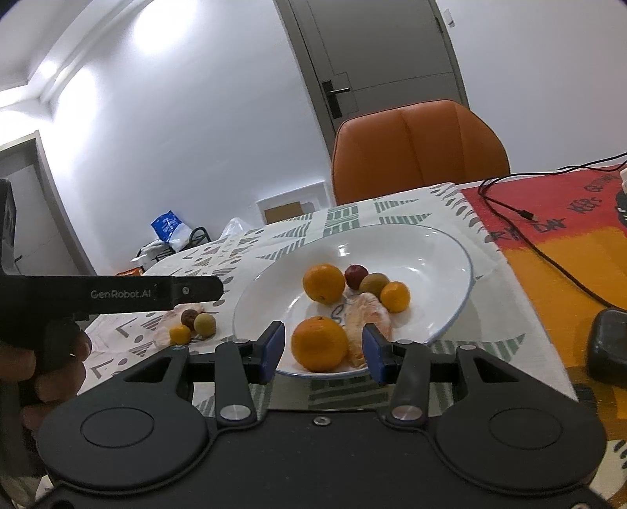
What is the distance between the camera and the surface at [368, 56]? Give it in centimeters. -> Its depth is about 136 cm.
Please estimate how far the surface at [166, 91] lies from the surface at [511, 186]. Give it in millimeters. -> Best guess: 2056 mm.
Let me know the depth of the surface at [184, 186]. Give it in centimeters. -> Maybe 188 cm.
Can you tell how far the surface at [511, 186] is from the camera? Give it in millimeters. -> Around 415 mm.
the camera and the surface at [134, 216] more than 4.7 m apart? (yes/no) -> no
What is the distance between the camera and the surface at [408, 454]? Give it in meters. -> It's 0.04 m away.
